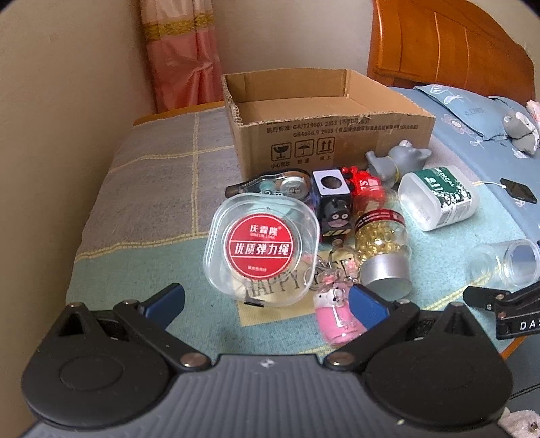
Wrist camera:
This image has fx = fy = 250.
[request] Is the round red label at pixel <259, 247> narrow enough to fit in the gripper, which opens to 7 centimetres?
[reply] yes
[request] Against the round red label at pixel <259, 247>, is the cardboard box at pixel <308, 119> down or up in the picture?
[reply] up
